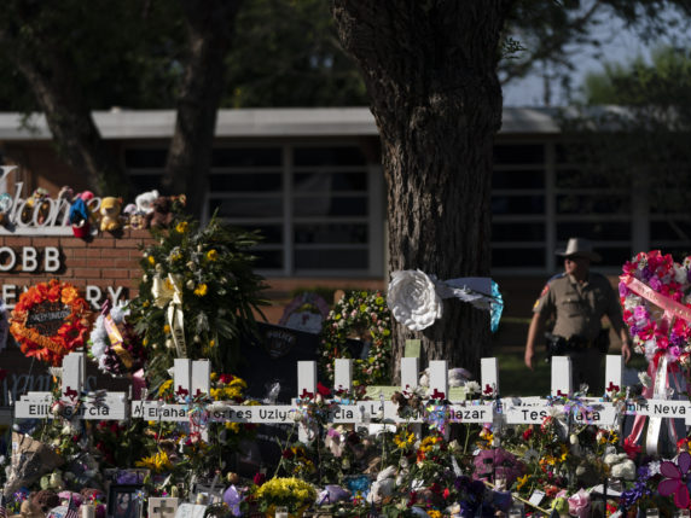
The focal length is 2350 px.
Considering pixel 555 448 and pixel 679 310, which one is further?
pixel 679 310

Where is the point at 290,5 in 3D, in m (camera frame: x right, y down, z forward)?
(-1.13, -5.20, 48.11)

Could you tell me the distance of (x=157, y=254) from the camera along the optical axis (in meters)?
13.9

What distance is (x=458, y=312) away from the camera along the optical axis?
1381cm

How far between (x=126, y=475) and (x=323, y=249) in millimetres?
26934

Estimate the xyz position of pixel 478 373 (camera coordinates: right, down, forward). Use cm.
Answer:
(80, 68, 1399)

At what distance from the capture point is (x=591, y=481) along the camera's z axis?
1147cm

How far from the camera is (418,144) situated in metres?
13.4

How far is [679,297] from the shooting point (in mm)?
13810

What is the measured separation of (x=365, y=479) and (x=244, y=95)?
1578 inches

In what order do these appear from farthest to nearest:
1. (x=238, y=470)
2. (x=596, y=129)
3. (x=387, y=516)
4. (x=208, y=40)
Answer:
(x=596, y=129) > (x=208, y=40) > (x=238, y=470) > (x=387, y=516)

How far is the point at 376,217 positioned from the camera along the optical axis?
3865cm

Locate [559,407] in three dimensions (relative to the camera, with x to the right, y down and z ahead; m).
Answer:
(1.06, 0.74, 11.65)

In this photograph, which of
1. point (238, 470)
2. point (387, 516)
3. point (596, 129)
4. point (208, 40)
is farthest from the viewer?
point (596, 129)

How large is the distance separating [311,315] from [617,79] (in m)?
20.8

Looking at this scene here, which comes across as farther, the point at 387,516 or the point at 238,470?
the point at 238,470

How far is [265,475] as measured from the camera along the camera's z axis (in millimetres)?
12544

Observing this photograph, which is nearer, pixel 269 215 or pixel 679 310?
pixel 679 310

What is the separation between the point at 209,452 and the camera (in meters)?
12.2

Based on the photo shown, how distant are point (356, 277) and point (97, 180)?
10521 millimetres

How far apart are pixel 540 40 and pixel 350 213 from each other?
6795 mm

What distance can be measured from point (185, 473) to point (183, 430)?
314 mm

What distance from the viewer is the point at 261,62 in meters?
51.1
